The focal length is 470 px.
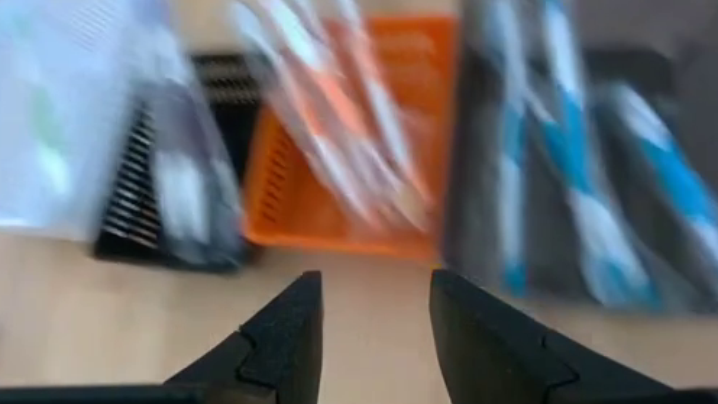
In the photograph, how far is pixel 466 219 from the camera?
29.8 cm

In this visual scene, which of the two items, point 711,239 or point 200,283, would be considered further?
point 200,283

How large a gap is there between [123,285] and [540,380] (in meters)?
0.34

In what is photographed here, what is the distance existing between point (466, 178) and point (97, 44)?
1.099ft

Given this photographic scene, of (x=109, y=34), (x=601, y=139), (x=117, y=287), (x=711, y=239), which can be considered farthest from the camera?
(x=109, y=34)

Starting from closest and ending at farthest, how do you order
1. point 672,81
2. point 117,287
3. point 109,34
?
point 672,81 → point 117,287 → point 109,34

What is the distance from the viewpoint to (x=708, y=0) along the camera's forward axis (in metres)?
0.26

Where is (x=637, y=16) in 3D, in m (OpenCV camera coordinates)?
(0.167, -0.111, 0.291)

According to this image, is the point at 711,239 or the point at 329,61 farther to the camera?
the point at 329,61

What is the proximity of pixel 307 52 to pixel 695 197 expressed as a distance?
21.5 cm

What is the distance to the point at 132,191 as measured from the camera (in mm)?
316

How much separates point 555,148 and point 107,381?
1.086 feet

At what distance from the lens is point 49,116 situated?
0.35 meters

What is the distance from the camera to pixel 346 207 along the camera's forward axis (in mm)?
293

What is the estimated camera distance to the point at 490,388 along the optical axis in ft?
0.25

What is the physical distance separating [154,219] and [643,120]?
1.034 ft

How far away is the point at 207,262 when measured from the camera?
1.009 ft

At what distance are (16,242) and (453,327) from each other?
16.18 inches

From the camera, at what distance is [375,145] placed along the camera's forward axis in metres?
0.29

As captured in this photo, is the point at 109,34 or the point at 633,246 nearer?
the point at 633,246

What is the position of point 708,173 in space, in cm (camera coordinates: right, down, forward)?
(19.2, -1.6, 26.9)

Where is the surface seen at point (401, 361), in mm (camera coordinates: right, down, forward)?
(25, 94, 279)

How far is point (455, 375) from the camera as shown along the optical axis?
9.1 centimetres
